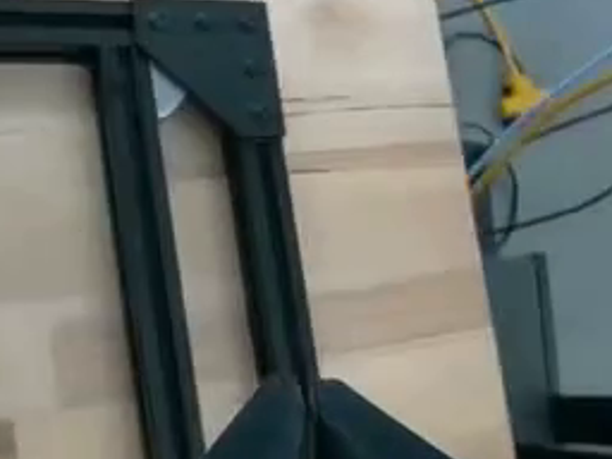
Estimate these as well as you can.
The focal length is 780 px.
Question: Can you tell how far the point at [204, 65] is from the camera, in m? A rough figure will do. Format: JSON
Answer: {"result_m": 0.34}

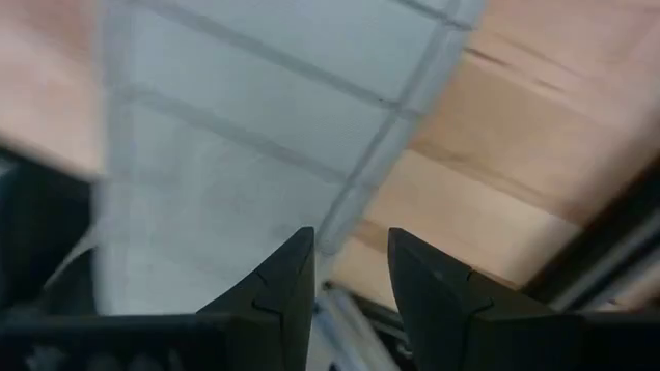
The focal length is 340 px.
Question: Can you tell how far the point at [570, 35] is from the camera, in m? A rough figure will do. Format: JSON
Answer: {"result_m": 0.12}

